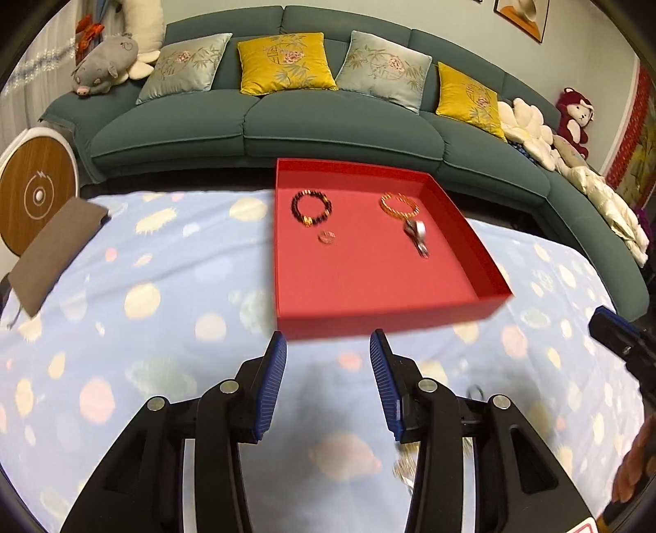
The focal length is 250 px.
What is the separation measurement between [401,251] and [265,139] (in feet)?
2.10

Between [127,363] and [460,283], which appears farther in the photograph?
[460,283]

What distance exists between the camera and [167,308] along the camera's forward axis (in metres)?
0.21

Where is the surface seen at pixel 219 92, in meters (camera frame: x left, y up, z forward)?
(0.455, 0.755, 0.772)

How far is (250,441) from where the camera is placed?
65mm

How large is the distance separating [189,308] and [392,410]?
20.7 centimetres

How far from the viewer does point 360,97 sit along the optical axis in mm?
861

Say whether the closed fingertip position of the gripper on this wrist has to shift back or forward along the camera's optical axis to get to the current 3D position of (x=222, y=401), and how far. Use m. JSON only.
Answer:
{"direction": "back", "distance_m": 0.062}

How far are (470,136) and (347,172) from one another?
2.822 ft

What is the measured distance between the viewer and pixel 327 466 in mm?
148

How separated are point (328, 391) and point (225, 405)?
13.5 centimetres

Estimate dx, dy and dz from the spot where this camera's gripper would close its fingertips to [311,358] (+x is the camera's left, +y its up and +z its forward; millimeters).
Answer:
(14, -35, 73)

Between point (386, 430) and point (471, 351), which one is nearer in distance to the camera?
point (386, 430)

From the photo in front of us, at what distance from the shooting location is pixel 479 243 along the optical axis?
0.27 m

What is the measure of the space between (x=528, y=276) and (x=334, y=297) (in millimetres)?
327

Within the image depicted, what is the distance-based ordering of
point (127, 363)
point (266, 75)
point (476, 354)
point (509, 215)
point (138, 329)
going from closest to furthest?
point (127, 363)
point (138, 329)
point (476, 354)
point (266, 75)
point (509, 215)

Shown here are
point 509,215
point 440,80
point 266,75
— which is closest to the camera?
point 266,75

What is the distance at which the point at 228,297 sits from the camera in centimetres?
22.9

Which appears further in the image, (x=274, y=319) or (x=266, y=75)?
(x=266, y=75)

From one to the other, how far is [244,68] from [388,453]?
129.8cm

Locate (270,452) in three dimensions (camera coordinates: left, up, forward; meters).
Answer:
(0.043, -0.129, 0.150)

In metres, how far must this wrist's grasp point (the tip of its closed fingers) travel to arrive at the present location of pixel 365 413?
0.09

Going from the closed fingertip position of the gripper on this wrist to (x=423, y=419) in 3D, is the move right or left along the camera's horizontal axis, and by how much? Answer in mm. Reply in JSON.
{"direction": "right", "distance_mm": 30}

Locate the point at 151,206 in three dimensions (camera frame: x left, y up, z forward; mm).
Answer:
(262, 102, 296)

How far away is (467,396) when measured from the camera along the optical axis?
0.638 feet

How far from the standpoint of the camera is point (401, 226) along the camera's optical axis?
13.31 inches

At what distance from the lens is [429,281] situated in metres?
0.28
